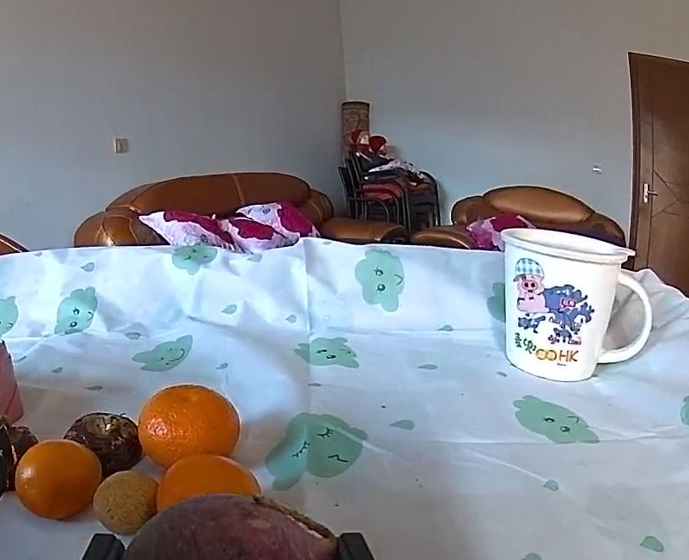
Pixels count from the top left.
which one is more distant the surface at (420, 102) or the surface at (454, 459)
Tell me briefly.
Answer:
The surface at (420, 102) is the farther one.
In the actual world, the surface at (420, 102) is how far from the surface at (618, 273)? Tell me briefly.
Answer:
Close to 4461 millimeters.
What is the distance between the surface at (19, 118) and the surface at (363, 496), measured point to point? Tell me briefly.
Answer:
Around 2835 millimeters, point to point.
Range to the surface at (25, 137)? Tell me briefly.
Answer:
It's roughly 2345 millimeters from the lens.
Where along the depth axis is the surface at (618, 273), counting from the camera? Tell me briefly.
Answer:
The depth is 344 millimeters.
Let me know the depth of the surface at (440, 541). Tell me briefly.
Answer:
The surface at (440, 541) sits about 183 millimeters away.
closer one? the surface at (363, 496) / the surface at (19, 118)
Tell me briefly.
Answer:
Closer: the surface at (363, 496)
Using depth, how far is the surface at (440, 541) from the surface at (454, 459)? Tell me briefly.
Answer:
Around 64 millimeters.
